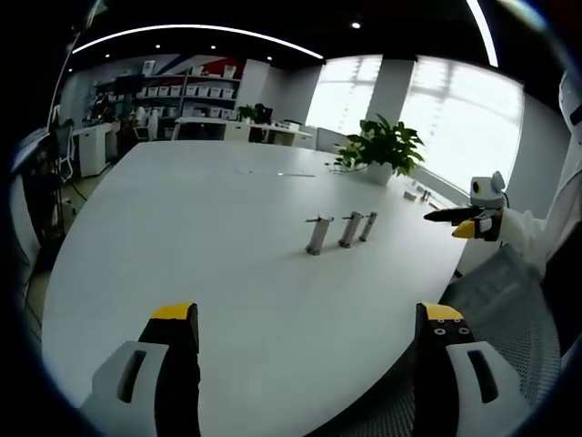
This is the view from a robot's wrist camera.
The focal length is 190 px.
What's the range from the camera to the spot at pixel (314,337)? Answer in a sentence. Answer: In camera coordinates, the spot at pixel (314,337) has a depth of 179 mm.
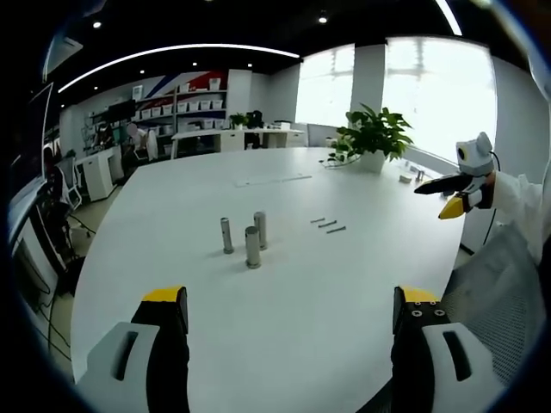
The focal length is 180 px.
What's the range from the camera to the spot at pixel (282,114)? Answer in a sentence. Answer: In camera coordinates, the spot at pixel (282,114) has a depth of 4503 mm.
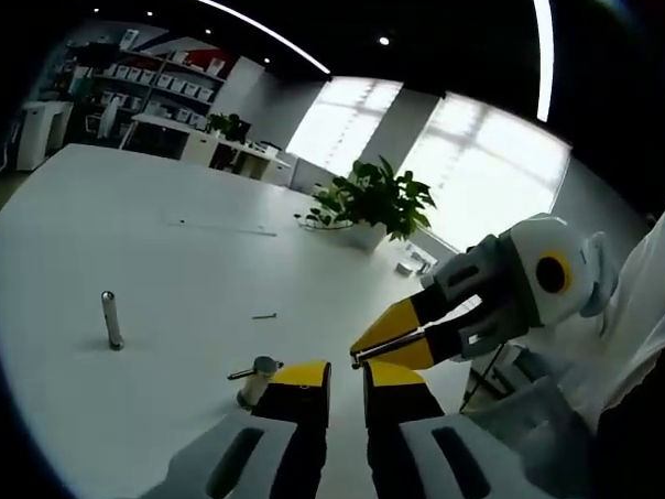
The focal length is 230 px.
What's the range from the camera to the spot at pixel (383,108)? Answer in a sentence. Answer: In camera coordinates, the spot at pixel (383,108) has a depth of 2892 mm.
